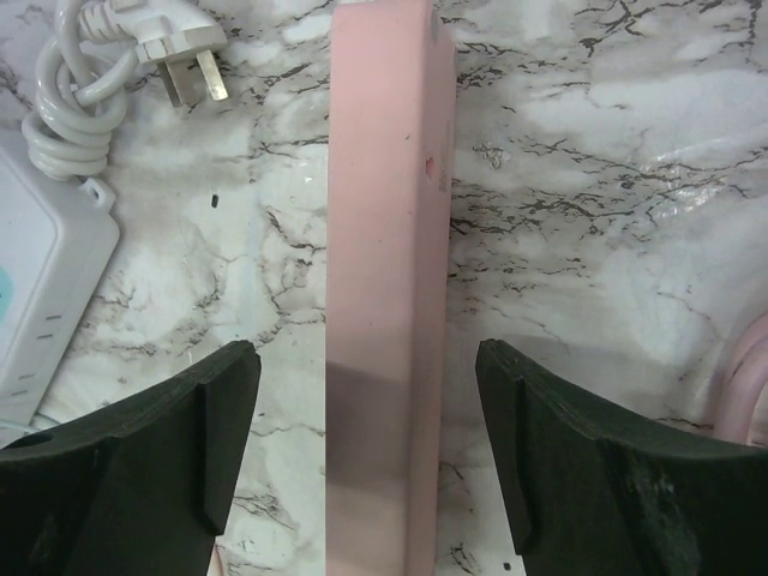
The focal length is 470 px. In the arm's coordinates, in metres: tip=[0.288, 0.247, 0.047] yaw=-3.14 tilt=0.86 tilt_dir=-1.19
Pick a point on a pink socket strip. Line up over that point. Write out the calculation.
Pink socket strip: at (393, 63)
Going straight down, the gripper lands at: (367, 352)
Offset right in the image ≈ 0.015 m
Offset up in the image ≈ 0.081 m
Image right, in the arm's axes = (cos(yaw), sin(yaw)) = (cos(-3.14), sin(-3.14)) = (-1.000, -0.002)
Image up, in the arm's axes = (-sin(yaw), cos(yaw)) = (0.002, -1.000)
Move = offset right × image right + offset up × image up = 0.015 × (-1.000, -0.002) + 0.081 × (0.002, -1.000) = (-0.015, -0.081) m
Target = tip + move = (0.288, 0.247) + (-0.015, -0.081) = (0.273, 0.166) m
Length of the move = √((-0.015)² + (-0.081)²) = 0.082 m
Lined up before the move (within 0.02 m)? 0.082 ≥ 0.02, so no
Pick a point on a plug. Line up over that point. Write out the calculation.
Plug: at (174, 35)
Going straight down, the gripper lands at: (367, 352)
Offset right in the image ≈ -0.076 m
Offset up in the image ≈ 0.111 m
Image right, in the arm's axes = (cos(yaw), sin(yaw)) = (cos(-3.14), sin(-3.14)) = (-1.000, -0.002)
Image up, in the arm's axes = (-sin(yaw), cos(yaw)) = (0.002, -1.000)
Move = offset right × image right + offset up × image up = -0.076 × (-1.000, -0.002) + 0.111 × (0.002, -1.000) = (0.076, -0.111) m
Target = tip + move = (0.288, 0.247) + (0.076, -0.111) = (0.364, 0.136) m
Length of the move = √(0.076² + (-0.111)²) = 0.135 m
Lined up before the move (within 0.02 m)? 0.135 ≥ 0.02, so no
